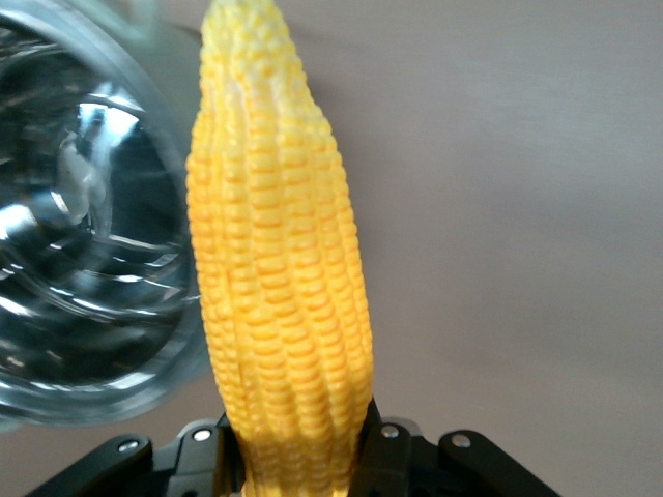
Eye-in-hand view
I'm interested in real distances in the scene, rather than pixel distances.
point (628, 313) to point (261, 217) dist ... 351 mm
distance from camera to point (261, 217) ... 87 mm
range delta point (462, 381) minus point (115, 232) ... 57 mm
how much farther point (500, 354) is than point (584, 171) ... 63 mm
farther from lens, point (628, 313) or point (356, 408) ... point (628, 313)
